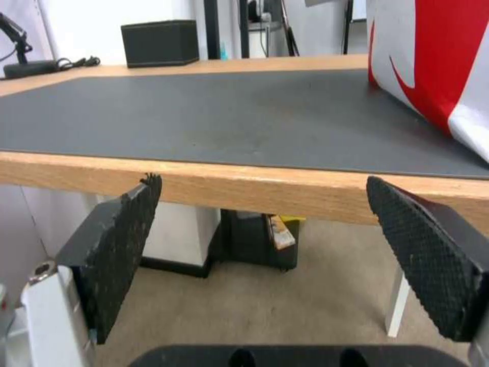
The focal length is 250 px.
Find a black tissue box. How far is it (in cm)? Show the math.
Location: (157, 44)
Endpoints: (124, 47), (197, 40)
Size in pixels = √((197 - 124)² + (47 - 40)²) = 73 px
Real size ≈ 22.4 cm
Depth = focal length × real size / size in pixels = 250 × 22.4 / 73 = 76.7 cm
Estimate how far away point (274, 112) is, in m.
0.344
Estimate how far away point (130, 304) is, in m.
1.117
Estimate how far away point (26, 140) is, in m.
0.335
